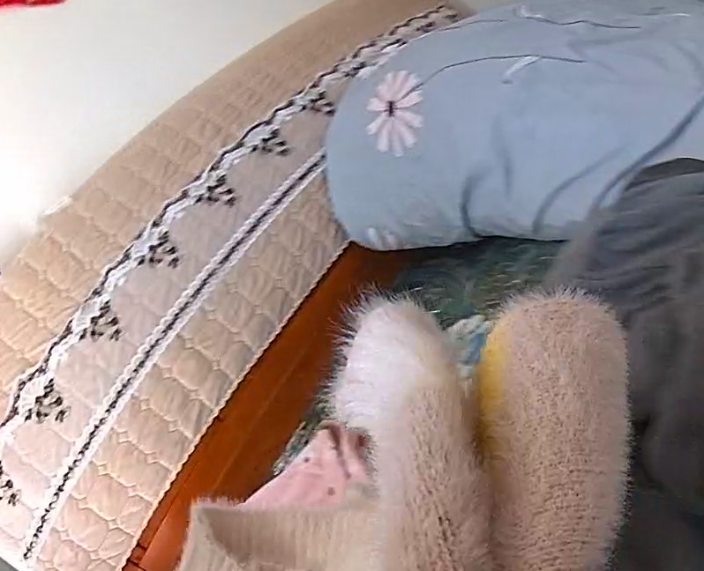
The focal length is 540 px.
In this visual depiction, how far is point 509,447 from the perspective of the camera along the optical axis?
4.49 inches

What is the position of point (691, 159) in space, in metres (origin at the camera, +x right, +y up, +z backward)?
(0.311, 0.142, -0.441)

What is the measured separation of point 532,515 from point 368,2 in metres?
1.537

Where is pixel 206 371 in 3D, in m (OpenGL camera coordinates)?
(-0.249, -0.134, -0.892)

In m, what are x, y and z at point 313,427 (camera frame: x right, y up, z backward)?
(-0.068, -0.237, -0.894)

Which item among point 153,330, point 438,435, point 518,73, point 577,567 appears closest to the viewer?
point 577,567

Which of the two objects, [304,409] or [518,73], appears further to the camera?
[304,409]

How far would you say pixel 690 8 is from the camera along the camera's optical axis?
2.631ft

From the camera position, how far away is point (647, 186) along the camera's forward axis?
16.50 inches

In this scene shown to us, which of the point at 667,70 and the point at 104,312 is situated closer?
the point at 667,70

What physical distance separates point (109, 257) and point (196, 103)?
38.9 centimetres

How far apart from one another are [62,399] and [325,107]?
77.5cm

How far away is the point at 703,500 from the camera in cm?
23.5

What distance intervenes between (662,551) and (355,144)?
2.861 feet

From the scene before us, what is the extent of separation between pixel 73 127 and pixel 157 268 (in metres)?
0.402

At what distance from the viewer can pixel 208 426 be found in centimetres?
87.4

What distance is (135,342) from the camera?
848 millimetres

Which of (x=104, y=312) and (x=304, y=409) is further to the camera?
(x=304, y=409)

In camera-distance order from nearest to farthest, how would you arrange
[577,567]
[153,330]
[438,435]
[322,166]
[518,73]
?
[577,567], [438,435], [518,73], [153,330], [322,166]

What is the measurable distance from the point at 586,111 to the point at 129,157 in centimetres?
80.8

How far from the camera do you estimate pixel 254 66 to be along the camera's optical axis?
3.826 feet

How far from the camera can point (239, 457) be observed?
88.7 centimetres

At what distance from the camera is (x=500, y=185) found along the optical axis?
0.759m
